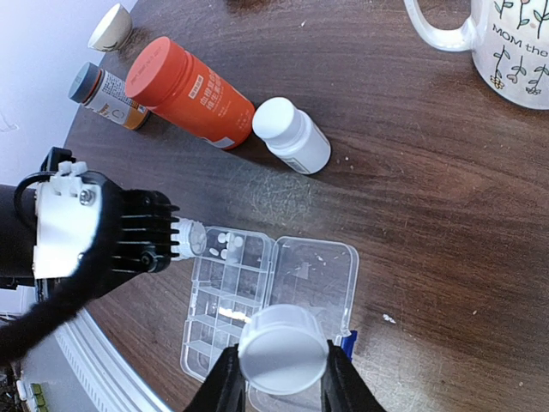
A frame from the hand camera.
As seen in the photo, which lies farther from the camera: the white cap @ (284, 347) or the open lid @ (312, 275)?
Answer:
the open lid
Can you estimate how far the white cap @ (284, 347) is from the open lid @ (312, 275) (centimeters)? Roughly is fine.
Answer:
about 12 centimeters
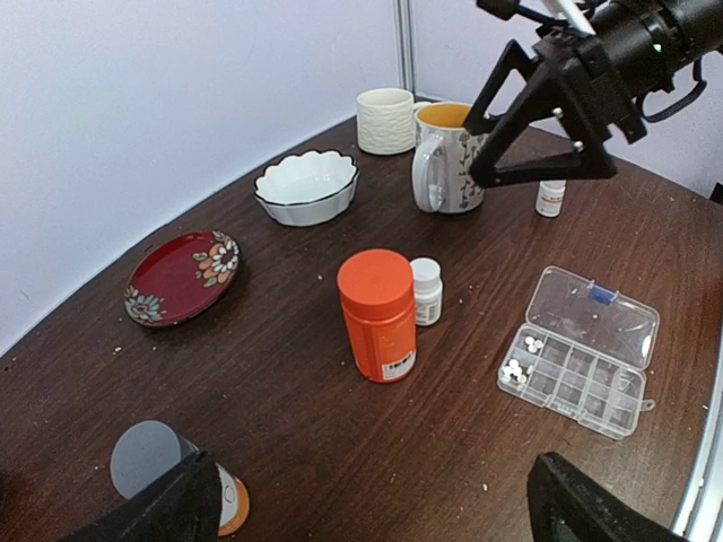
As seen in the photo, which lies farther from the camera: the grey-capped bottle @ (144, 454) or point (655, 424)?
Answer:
point (655, 424)
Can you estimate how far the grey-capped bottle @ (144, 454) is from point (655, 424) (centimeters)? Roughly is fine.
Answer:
about 38 centimeters
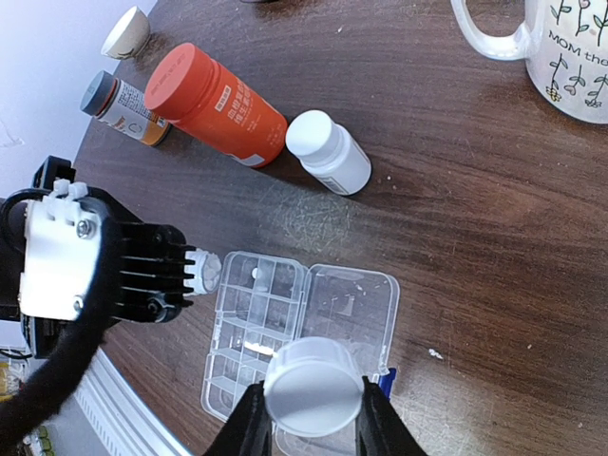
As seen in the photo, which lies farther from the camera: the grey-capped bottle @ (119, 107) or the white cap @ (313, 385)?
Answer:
the grey-capped bottle
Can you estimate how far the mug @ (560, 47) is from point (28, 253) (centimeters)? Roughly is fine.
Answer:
about 26 centimeters
